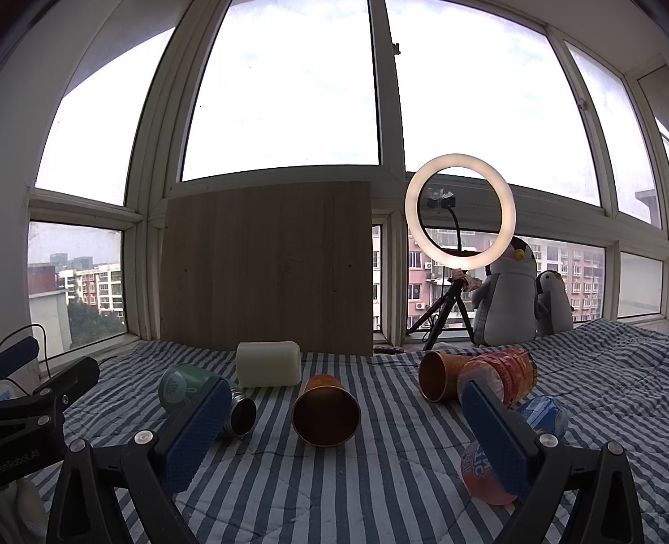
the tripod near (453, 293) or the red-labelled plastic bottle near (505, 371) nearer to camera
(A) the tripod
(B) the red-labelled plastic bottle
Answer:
B
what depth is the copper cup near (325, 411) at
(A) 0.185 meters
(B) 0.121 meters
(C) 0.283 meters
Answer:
C
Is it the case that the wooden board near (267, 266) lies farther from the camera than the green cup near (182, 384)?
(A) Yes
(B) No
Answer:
A
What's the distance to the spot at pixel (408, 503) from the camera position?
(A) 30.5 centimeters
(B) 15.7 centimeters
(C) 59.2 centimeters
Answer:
B
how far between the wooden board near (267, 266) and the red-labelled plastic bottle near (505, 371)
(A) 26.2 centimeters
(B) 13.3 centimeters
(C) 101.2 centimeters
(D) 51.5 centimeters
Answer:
D
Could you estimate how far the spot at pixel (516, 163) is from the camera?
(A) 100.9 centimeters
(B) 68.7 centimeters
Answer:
B
